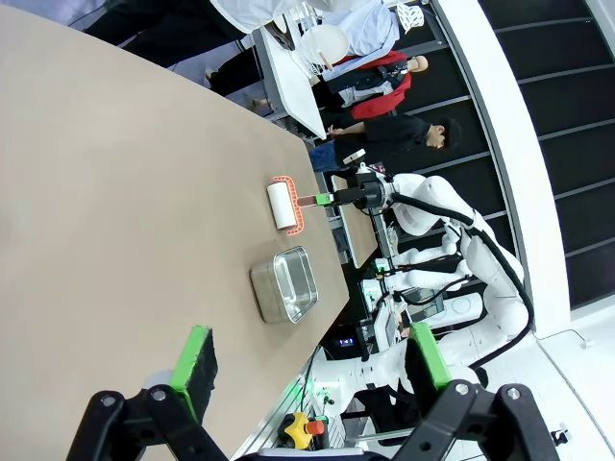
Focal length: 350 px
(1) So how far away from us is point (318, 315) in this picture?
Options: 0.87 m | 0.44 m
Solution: 0.87 m
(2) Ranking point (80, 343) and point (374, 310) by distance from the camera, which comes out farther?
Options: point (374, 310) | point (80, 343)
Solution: point (374, 310)
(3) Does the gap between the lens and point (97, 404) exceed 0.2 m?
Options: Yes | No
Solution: No
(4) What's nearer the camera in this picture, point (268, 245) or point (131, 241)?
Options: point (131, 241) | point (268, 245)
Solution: point (131, 241)
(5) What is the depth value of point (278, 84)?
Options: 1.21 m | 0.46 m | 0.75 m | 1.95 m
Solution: 1.21 m
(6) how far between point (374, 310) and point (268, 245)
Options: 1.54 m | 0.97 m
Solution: 1.54 m
